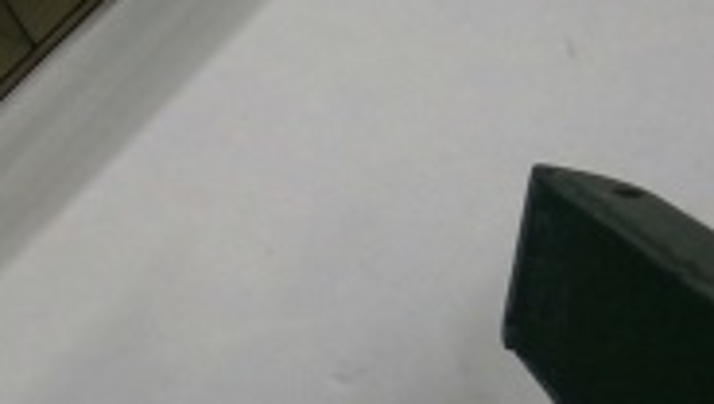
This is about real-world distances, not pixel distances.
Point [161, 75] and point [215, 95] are 1.7 centimetres apart.
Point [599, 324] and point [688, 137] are 7.4 centimetres apart.
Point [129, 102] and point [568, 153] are 9.6 centimetres apart.
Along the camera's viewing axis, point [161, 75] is 19.6 centimetres out.
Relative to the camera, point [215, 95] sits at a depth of 18.9 centimetres.
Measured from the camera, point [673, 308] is 8.5 centimetres away.
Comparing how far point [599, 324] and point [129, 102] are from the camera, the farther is point [129, 102].
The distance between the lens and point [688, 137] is 15.9 centimetres.
